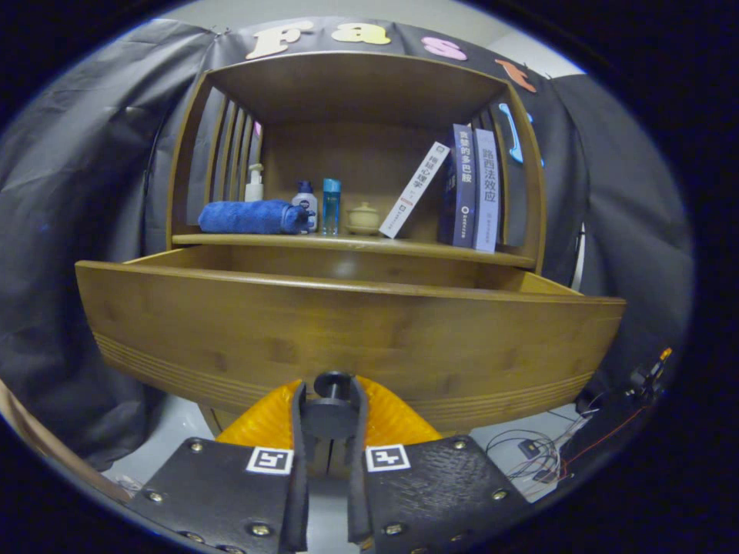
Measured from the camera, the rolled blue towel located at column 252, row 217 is 0.333 m away.
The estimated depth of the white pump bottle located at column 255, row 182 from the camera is 0.496 m.
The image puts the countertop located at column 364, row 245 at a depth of 0.293 m.
